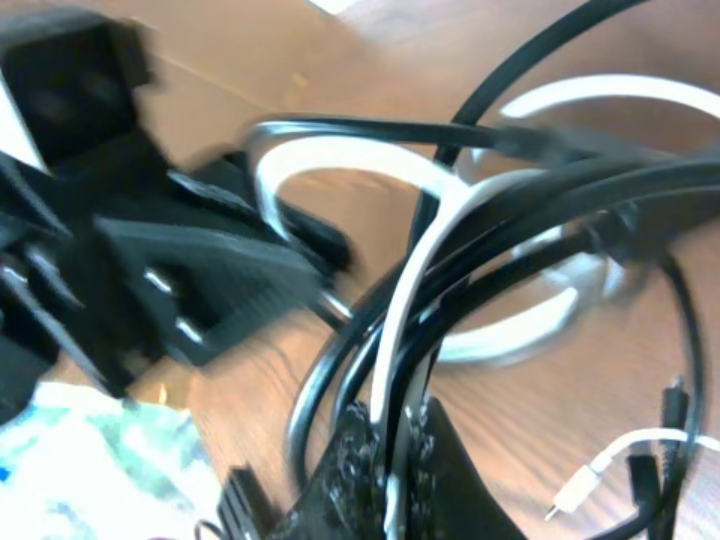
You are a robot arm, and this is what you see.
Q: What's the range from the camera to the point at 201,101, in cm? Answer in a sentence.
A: Along the camera's viewing axis, the point at 201,101 is 86.9 centimetres out.
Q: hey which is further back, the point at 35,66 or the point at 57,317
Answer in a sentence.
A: When the point at 35,66 and the point at 57,317 are compared by camera distance, the farther is the point at 57,317.
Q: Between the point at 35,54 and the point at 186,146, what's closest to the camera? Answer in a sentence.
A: Depth-wise, of the point at 35,54 and the point at 186,146, the nearer is the point at 35,54.
